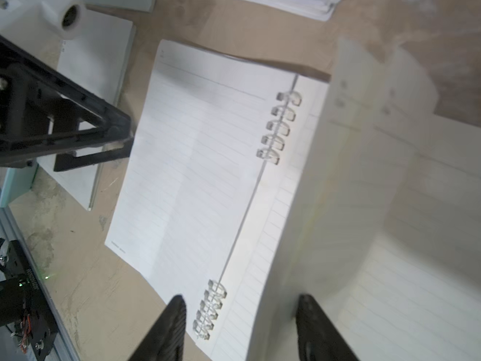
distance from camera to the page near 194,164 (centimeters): 22
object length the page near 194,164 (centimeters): 21
